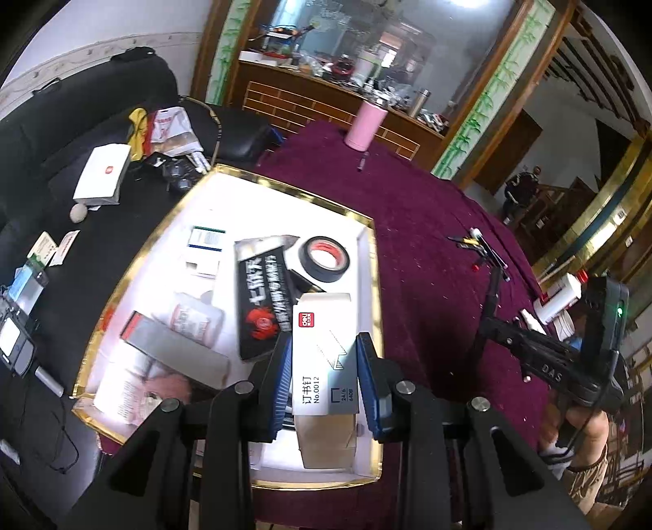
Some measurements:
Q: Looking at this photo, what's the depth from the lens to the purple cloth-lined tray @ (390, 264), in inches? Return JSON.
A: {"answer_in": null}
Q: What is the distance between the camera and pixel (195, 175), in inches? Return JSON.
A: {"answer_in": 31.4}
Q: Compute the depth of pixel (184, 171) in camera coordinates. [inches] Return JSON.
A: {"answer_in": 31.1}
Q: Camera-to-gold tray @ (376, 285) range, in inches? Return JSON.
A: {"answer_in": 10.4}
